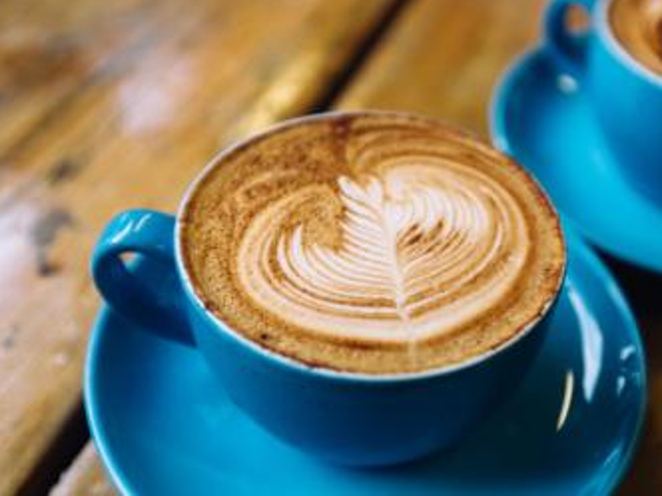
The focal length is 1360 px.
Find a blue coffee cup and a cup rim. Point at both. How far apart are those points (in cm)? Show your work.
Blue coffee cup: pixel (292, 383), depth ≈ 32.9 cm
Cup rim: pixel (326, 369), depth ≈ 32.5 cm
Gap across the image ≈ 0.9 cm
Depth gap = 32.9 - 32.5 = 0.4 cm
Distance = √(gap across the image² + depth gap²) = √(0.9² + 0.4²) = 1.0 cm
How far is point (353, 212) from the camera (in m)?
0.374
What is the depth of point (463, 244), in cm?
36.8
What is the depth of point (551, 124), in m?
0.515
